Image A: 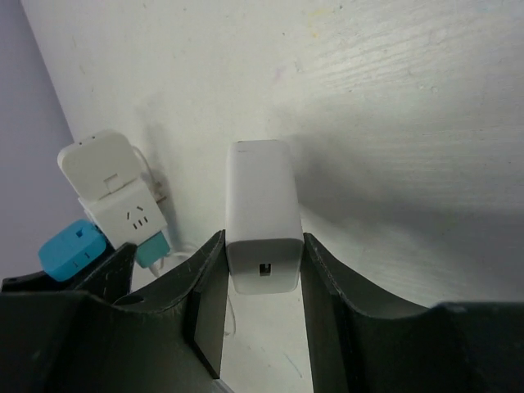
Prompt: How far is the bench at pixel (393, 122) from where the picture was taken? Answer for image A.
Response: 0.129 metres.

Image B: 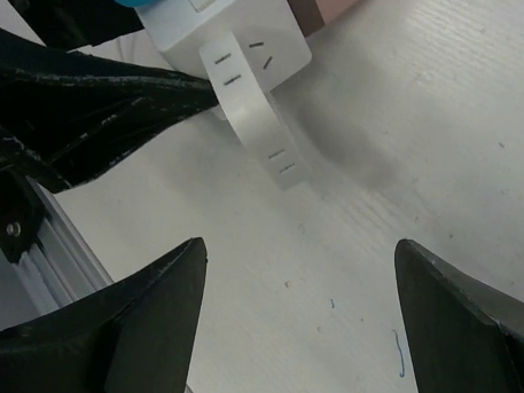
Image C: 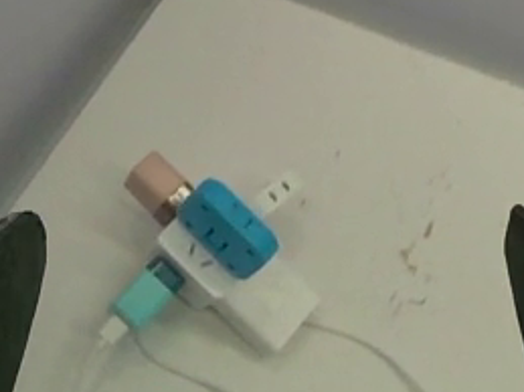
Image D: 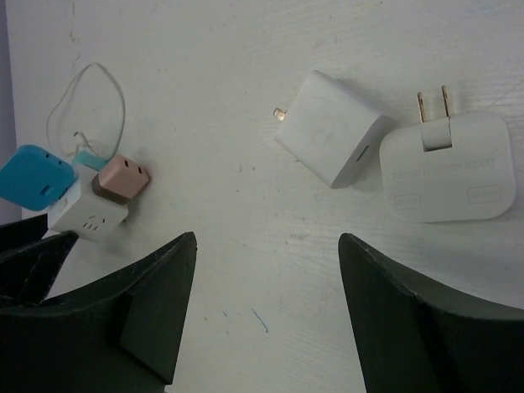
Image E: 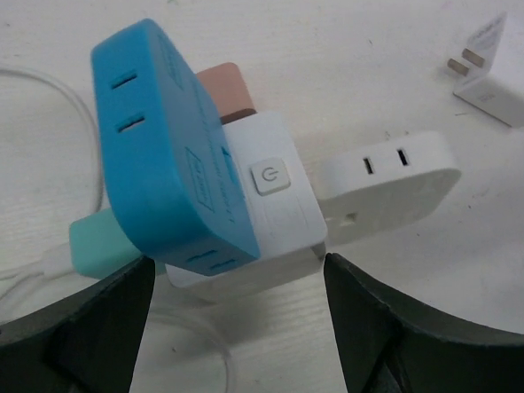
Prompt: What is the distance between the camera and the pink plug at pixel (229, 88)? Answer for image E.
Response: 0.158 metres.

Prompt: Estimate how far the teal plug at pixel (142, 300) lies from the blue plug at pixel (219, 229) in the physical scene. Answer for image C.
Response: 0.075 metres.

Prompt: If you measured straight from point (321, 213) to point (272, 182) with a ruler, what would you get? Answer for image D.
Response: 0.050 metres.

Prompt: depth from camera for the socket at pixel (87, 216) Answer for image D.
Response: 0.356 metres.

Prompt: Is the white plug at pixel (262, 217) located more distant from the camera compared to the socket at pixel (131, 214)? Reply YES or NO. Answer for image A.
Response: NO.

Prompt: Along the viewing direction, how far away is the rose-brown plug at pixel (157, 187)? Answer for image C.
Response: 0.551 metres.

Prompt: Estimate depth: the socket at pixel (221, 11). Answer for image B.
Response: 0.187 metres.

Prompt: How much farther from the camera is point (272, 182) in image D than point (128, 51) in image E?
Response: 0.178 metres.

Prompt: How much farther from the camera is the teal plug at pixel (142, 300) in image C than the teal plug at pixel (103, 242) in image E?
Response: 0.394 metres.

